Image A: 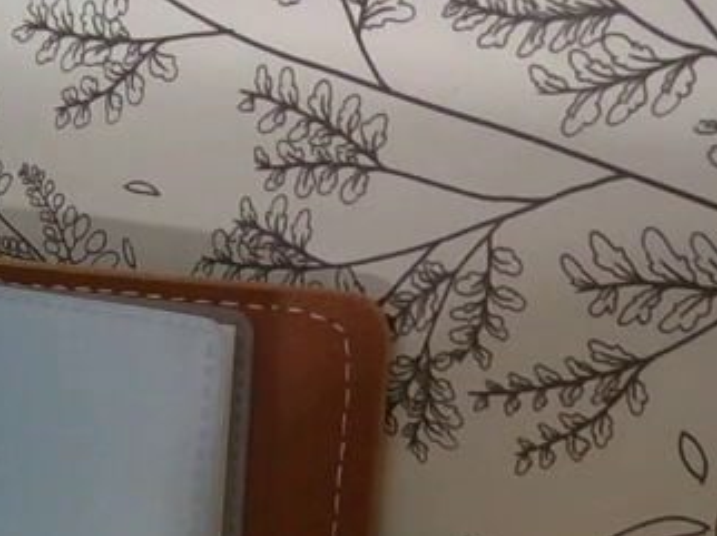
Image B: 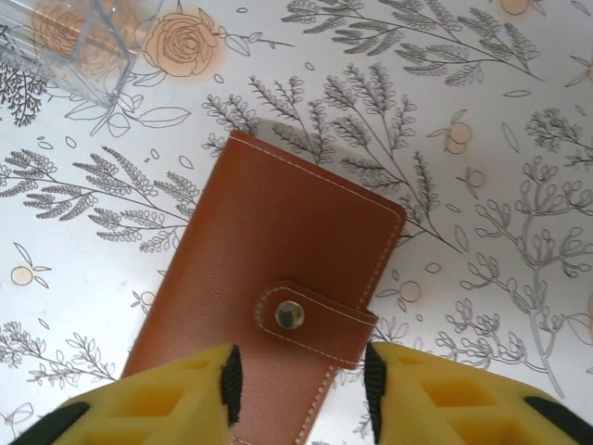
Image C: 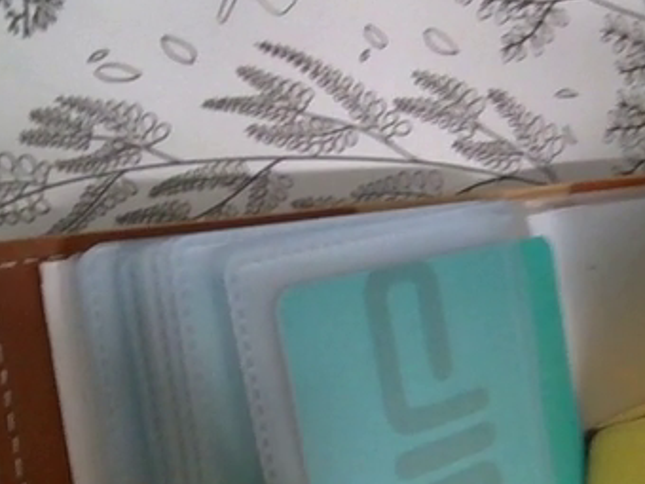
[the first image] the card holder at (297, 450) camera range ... 9.2 centimeters
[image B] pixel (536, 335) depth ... 15.3 centimeters
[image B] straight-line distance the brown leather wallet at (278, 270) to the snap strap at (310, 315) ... 1.9 centimeters
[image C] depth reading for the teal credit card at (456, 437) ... 10.8 centimeters
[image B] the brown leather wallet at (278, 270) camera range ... 12.8 centimeters
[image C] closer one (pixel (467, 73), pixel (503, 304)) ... pixel (503, 304)
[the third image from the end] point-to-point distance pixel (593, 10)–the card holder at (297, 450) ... 5.4 centimeters
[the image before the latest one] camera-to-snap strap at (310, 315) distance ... 12.6 centimeters
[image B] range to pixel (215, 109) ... 14.8 centimeters
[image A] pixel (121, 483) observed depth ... 9.0 centimeters
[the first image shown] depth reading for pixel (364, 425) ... 9.1 centimeters
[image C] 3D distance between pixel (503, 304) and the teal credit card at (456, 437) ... 2.2 centimeters
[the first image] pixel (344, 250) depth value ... 9.7 centimeters
